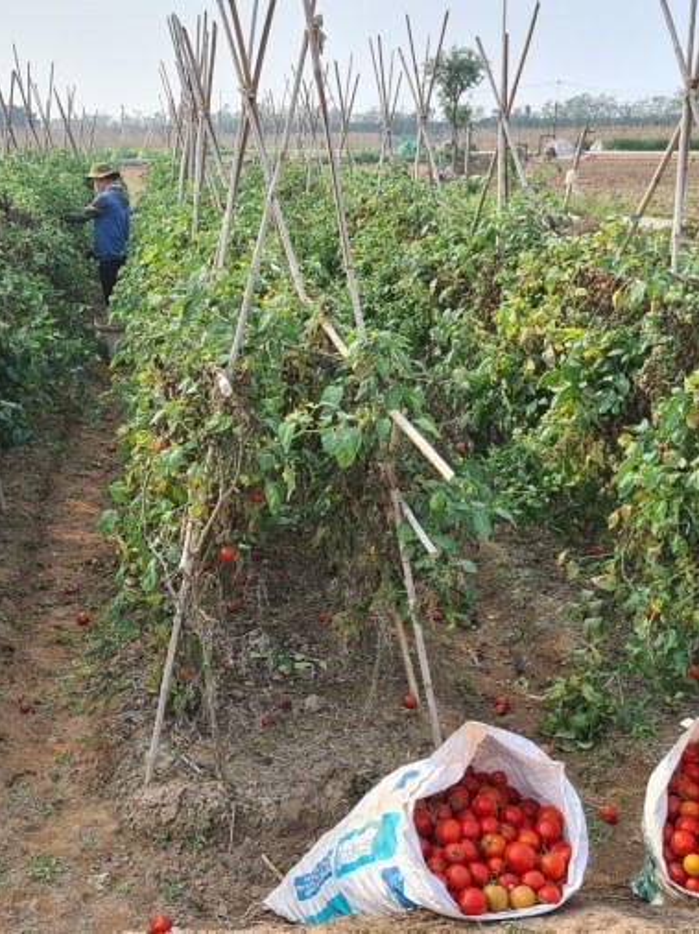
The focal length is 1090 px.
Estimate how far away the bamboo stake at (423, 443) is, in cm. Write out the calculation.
Edge pixels: (391, 410), (454, 480)
Real span ≈ 27.3 cm
Apparent span = √((454 - 391)² + (480 - 410)²) = 94 px
Depth = focal length · real span / apparent span = 1090 · 27.3 / 94 = 316.6 cm
